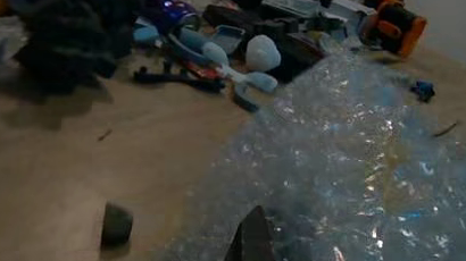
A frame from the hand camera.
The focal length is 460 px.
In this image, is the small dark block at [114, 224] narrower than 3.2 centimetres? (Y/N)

Y

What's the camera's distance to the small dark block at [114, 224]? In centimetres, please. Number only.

28.5

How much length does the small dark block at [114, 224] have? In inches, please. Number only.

1.0

